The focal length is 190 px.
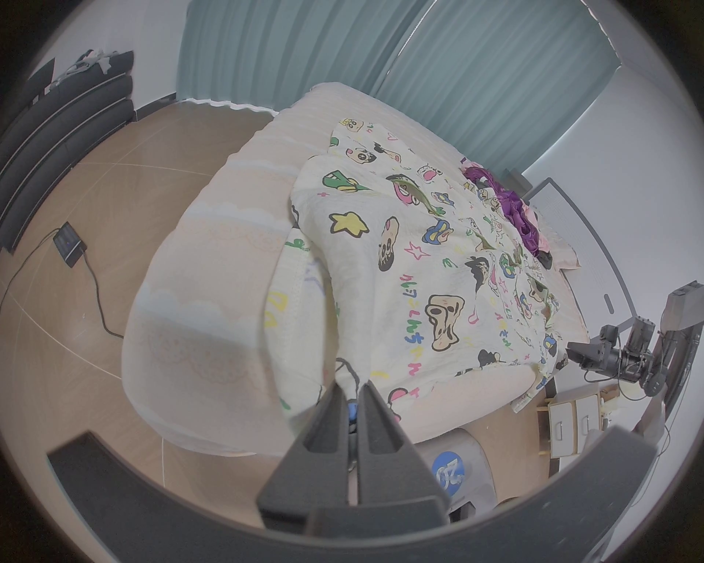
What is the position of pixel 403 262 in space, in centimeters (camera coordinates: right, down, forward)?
(4.2, -1.5, 15.0)

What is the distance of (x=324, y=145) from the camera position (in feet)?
0.737

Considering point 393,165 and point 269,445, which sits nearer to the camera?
point 269,445

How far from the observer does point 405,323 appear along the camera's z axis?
0.379ft

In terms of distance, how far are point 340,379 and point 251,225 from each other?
11.1 centimetres

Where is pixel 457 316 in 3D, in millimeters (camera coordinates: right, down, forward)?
(83, 27, 136)

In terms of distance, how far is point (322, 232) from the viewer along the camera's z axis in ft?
0.346

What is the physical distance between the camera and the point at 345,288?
91 millimetres

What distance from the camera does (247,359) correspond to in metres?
0.081

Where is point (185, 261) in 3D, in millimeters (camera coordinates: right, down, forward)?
(-98, -12, 90)

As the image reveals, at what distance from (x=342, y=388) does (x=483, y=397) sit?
144 millimetres

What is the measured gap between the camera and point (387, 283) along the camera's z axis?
0.130m

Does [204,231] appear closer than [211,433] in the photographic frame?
No

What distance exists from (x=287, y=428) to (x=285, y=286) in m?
0.074

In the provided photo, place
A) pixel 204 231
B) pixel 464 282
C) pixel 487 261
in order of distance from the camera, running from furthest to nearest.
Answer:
pixel 487 261 → pixel 464 282 → pixel 204 231

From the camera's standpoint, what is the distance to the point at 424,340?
11.4cm

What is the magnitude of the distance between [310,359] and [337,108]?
57.5 cm

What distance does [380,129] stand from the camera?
0.320 metres

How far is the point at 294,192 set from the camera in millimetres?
139

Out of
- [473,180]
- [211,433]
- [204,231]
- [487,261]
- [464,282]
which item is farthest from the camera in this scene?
[473,180]

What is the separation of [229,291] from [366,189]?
13.2 centimetres

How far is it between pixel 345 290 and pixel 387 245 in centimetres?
6.6

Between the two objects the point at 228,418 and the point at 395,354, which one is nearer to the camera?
the point at 228,418
